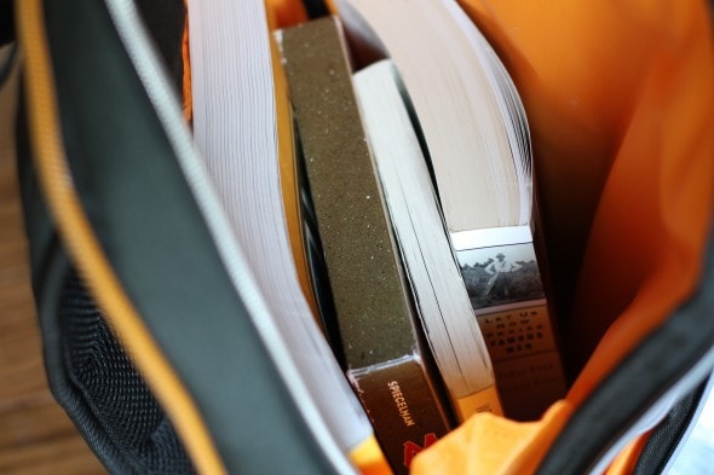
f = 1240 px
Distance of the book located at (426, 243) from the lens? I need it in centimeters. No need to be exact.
51 centimeters
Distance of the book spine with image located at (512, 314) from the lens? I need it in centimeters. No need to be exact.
52 centimeters
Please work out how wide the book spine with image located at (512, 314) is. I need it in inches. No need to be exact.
1 inch
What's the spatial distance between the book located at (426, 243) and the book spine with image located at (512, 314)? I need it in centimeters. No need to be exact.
5 centimeters
